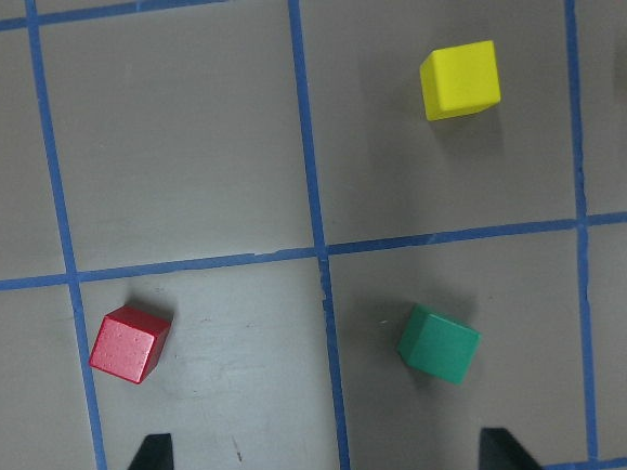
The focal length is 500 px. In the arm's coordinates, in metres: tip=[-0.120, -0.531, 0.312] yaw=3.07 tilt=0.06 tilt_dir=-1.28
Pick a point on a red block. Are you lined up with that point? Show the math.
Red block: at (130, 341)
Spot straight below the gripper: (306, 302)
Offset right in the image ≈ -0.152 m
Offset up in the image ≈ -0.024 m
Image right, in the arm's axes = (cos(yaw), sin(yaw)) = (cos(3.07), sin(3.07)) = (-0.997, 0.072)
Image up, in the arm's axes = (-sin(yaw), cos(yaw)) = (-0.072, -0.997)
Move = offset right * image right + offset up * image up = -0.152 * (-0.997, 0.072) + (-0.024) * (-0.072, -0.997) = (0.153, 0.013) m
New position = tip + move = (-0.120, -0.531) + (0.153, 0.013) = (0.033, -0.518) m
Length of the move = sqrt(0.153^2 + 0.013^2) = 0.154 m
Lined up (within 0.02 m)? 0.154 >= 0.02, so no
